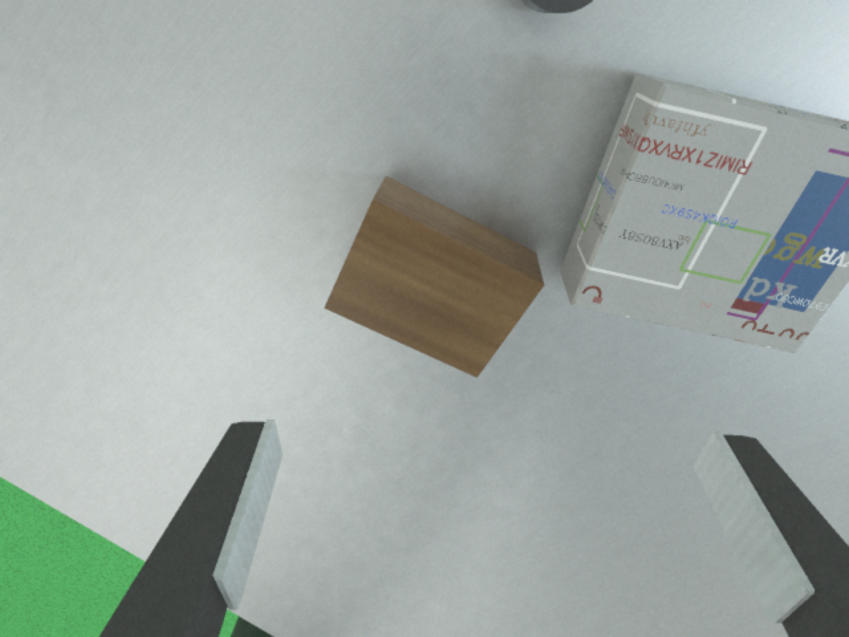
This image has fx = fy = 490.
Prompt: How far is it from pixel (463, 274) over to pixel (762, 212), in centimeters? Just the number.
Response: 7.1

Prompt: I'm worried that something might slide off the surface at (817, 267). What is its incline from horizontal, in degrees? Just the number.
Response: 0

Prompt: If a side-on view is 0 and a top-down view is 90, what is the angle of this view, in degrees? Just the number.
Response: 58

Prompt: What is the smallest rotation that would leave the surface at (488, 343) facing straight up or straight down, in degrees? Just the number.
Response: 0

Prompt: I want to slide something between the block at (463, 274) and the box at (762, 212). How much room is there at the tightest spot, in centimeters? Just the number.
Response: 0.8

